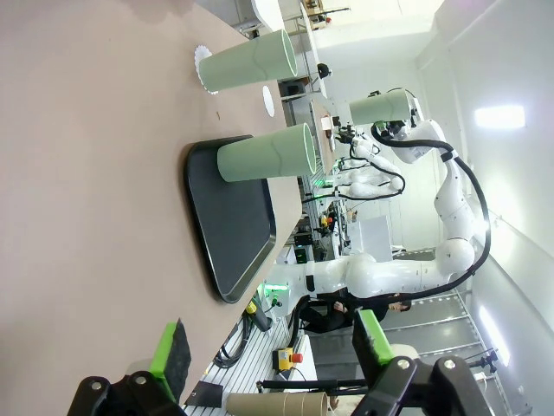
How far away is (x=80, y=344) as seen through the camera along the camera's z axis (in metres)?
0.22

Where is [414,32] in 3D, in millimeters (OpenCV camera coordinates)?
(1746, -2248, 3233)

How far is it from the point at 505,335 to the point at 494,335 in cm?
18.9

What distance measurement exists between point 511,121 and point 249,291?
2890mm

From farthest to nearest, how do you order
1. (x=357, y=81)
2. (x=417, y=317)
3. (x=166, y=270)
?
(x=357, y=81), (x=417, y=317), (x=166, y=270)

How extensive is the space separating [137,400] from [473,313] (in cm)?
470.5

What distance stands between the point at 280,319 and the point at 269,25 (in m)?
1.20

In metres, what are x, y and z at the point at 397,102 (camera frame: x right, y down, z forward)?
(0.321, -0.284, 0.748)

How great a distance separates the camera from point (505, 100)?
7.309ft

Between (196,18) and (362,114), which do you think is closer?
(196,18)

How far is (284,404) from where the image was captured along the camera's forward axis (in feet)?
2.12

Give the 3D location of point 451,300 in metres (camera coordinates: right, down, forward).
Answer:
(2.628, 1.330, 4.053)

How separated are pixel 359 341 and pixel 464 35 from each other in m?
3.81

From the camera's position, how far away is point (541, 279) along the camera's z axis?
6.502 feet

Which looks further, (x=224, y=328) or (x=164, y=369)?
(x=224, y=328)

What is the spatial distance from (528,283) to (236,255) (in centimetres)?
302.2

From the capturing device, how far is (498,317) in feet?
9.48

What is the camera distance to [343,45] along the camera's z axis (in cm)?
363.2

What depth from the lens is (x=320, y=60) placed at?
13.632 ft

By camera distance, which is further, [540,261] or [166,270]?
[540,261]

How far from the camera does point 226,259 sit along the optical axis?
20.33 inches

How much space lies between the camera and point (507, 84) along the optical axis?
2108 millimetres

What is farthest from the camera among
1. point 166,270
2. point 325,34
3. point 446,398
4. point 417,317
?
point 417,317
